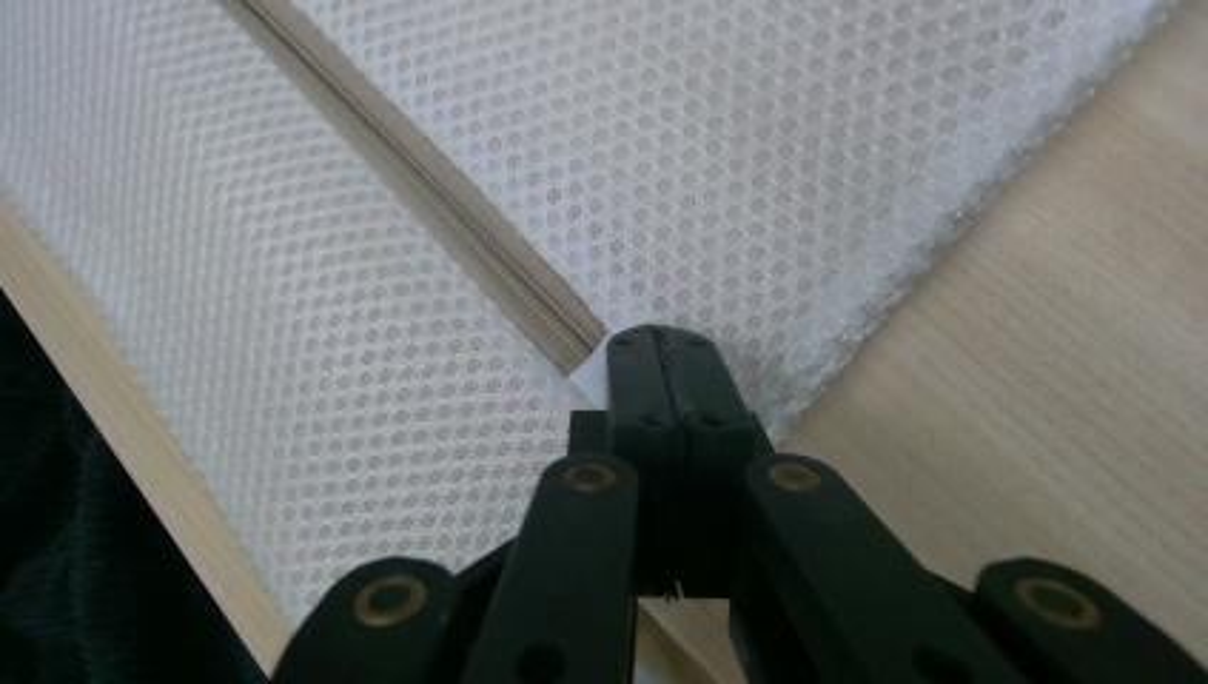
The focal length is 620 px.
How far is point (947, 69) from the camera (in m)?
0.10
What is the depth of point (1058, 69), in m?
0.10
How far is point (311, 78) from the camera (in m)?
0.14
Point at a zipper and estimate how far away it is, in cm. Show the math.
Position in the image: (428, 183)
Edges: (399, 197), (444, 154)
Apparent size = √((444 − 399)² + (197 − 154)²) = 62 px
Actual size ≈ 1.3 cm
Distance from the camera = focal length × actual size ÷ apparent size = 620 × 1.3 ÷ 62 = 13.0 cm
